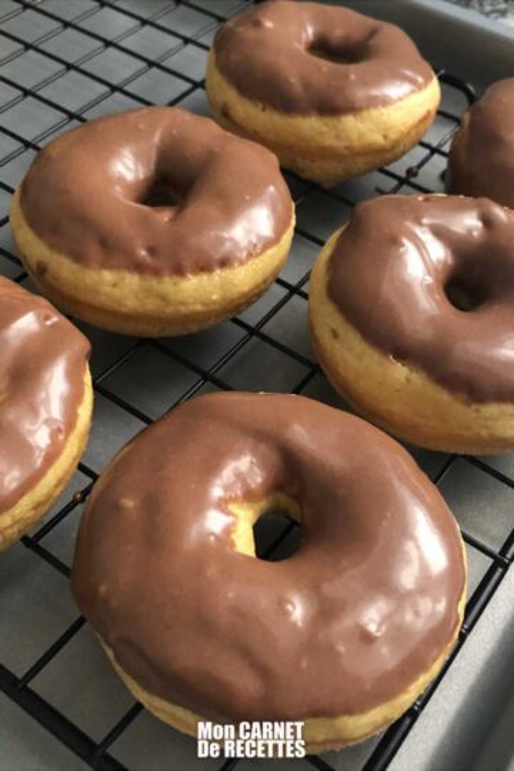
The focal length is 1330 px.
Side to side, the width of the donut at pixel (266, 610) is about 7.9 centimetres.
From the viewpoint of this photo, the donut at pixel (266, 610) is 26.3 centimetres away.
